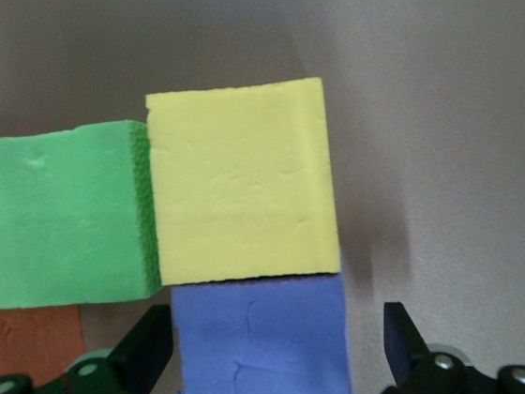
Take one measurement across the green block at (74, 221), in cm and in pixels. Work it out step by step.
Real size ≈ 5.9 cm
Endpoints: (69, 130), (80, 303)
Size in the image = √((80 - 69)² + (303 - 130)²) = 173 px
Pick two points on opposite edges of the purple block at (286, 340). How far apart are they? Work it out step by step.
Real size ≈ 5.6 cm
Endpoints: (180, 348), (346, 336)
Size in the image = √((346 - 180)² + (348 - 336)²) = 166 px
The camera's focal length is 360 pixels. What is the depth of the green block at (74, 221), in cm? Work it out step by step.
Depth = focal length × real size / size in the image = 360 × 5.9 / 173 = 12.3 cm
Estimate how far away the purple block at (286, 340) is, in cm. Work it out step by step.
Depth = focal length × real size / size in the image = 360 × 5.6 / 166 = 12.1 cm
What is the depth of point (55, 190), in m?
0.12
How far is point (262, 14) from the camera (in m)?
0.18
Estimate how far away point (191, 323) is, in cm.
12.1
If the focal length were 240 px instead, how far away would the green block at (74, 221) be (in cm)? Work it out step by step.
Depth = focal length × real size / size in the image = 240 × 5.9 / 173 = 8.2 cm
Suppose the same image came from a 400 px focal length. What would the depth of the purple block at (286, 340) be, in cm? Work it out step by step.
Depth = focal length × real size / size in the image = 400 × 5.6 / 166 = 13.5 cm
